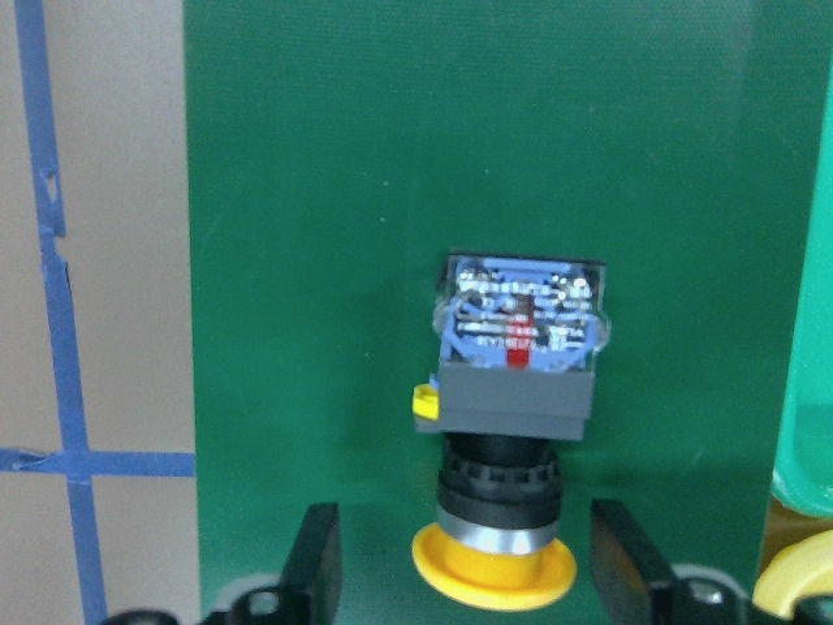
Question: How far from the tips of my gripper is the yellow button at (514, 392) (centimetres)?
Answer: 4.8 centimetres

